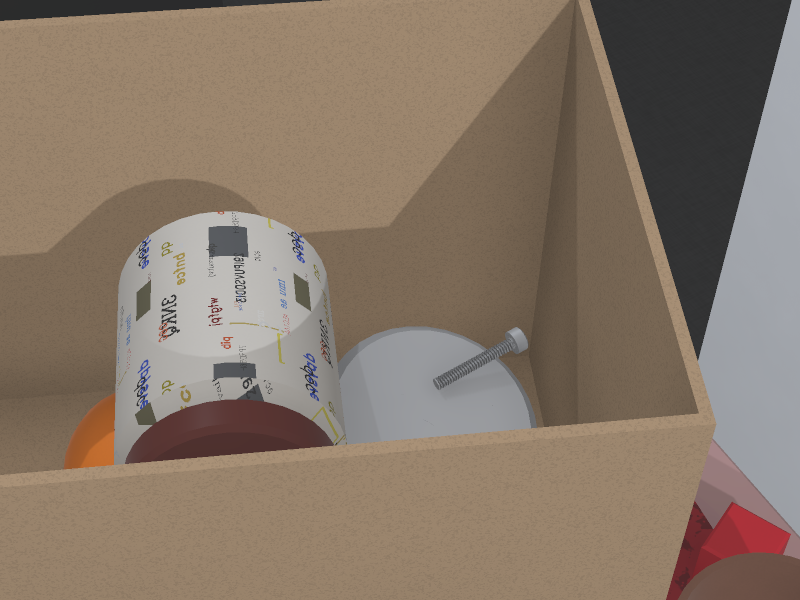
Find the distance between the spot at pixel <38, 462> and the jar at <224, 343>. (Unit: cm)
20.9 cm
Please report the distance between the lens and the spot at pixel <563, 169>. (Unit: cm)
65.1 cm
What distance is the bolt at <485, 357> from the camera at? (Unit: cm)
62.9 cm
How far is the spot at pixel <88, 245> from me, looking through this camera? (Unit: cm)
67.5 cm
